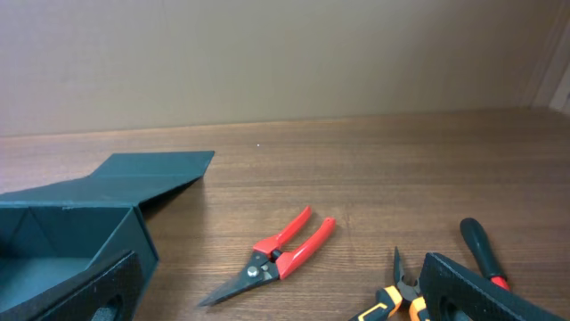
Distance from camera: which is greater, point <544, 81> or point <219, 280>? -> point <544, 81>
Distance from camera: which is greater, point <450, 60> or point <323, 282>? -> point <450, 60>
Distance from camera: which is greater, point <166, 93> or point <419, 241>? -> point <166, 93>
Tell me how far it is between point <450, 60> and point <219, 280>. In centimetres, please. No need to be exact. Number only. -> 56
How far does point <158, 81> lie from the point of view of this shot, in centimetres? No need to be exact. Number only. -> 58
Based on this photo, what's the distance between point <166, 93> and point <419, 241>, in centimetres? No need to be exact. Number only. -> 53
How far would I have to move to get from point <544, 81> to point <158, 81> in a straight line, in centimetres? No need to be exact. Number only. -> 78
